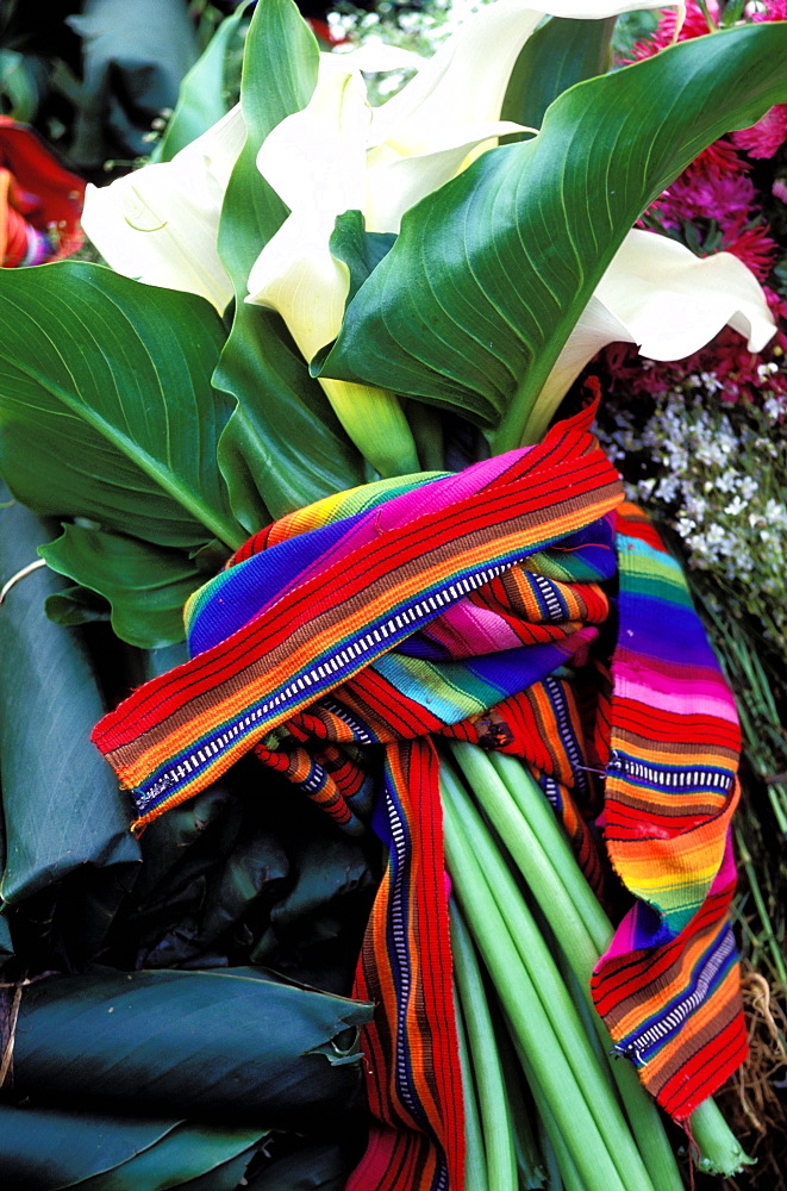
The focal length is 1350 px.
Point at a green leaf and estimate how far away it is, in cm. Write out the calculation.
Position in the image: (189, 1045)
Edge pixels: (18, 1034), (357, 1052)
Size in the image = sqrt((357 - 18)^2 + (1052 - 1034)^2) = 339 px
Physical size ≈ 16.9 cm
Depth = focal length * physical size / size in the image = 1350 * 16.9 / 339 = 67.3 cm
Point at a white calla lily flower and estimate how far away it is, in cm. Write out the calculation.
Position in the image: (660, 310)
Edge pixels: (538, 396), (750, 272)
Size in the image = sqrt((750 - 538)^2 + (396 - 272)^2) = 246 px
Physical size ≈ 12.9 cm
Depth = focal length * physical size / size in the image = 1350 * 12.9 / 246 = 70.8 cm
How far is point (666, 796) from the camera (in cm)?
69.6
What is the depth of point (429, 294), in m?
0.655
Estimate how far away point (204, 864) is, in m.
0.703
